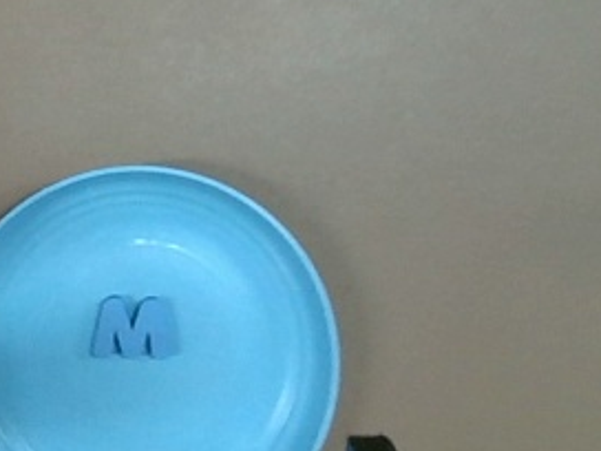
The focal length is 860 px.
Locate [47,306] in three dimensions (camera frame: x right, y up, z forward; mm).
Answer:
(-129, -42, 430)

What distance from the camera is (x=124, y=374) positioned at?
0.44 metres

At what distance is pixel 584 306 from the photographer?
0.48 metres

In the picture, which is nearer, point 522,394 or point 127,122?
point 127,122

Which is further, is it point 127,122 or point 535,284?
point 535,284

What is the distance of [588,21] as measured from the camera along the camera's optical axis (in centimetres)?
46.2

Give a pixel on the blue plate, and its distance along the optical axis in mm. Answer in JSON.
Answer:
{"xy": [140, 365], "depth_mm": 442}

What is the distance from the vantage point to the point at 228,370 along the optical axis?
1.471ft

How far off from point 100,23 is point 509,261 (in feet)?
0.81

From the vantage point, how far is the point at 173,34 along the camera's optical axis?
433mm

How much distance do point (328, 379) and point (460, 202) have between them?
11.4 centimetres

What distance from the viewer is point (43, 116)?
42.7cm

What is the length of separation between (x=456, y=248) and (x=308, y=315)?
0.09 m

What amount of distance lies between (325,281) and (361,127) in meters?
0.08

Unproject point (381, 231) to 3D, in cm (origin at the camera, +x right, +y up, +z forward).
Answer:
(4.0, -0.2, 45.9)

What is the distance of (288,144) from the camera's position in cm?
44.7

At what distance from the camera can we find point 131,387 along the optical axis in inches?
17.40

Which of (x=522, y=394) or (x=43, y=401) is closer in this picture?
(x=43, y=401)
